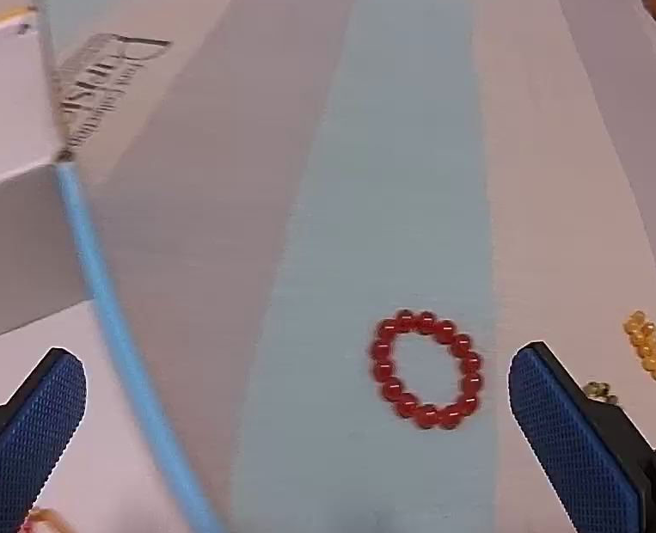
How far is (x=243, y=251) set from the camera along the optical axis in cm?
35.3

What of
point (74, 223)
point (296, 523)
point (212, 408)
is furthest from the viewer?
point (212, 408)

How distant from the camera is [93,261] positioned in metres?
0.198

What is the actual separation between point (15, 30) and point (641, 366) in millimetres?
562

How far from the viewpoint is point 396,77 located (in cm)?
49.3

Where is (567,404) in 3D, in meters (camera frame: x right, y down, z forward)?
(0.044, 0.026, 0.088)

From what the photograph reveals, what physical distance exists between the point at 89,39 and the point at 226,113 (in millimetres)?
223

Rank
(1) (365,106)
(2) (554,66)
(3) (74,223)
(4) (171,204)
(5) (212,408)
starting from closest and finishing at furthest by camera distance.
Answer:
(3) (74,223)
(5) (212,408)
(4) (171,204)
(1) (365,106)
(2) (554,66)

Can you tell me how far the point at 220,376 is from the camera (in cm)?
29.9

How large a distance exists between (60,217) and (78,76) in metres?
0.291

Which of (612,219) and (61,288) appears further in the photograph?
(612,219)

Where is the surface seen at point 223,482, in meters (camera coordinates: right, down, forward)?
(-0.054, 0.117, 0.265)

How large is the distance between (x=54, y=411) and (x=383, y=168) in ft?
1.153

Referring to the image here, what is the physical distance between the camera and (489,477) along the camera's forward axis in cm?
27.5

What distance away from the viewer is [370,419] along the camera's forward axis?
0.959 feet

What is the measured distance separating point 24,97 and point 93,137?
0.075 meters

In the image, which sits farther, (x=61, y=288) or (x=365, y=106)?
(x=365, y=106)

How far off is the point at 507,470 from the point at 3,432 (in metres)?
0.272

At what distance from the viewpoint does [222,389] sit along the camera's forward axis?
295mm

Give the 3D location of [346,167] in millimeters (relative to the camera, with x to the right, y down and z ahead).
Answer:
(15, -78, 411)

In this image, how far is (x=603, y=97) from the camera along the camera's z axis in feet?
1.700

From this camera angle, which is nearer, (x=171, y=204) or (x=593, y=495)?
(x=593, y=495)

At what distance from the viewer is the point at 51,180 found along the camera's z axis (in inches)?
9.03
